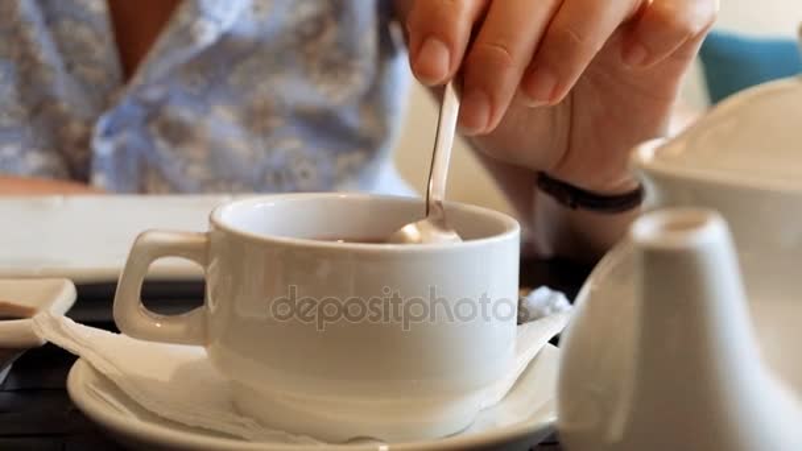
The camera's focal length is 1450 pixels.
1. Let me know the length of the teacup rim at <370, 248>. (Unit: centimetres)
8.6
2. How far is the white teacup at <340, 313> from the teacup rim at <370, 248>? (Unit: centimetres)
1.8
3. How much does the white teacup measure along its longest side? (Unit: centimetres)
10.4
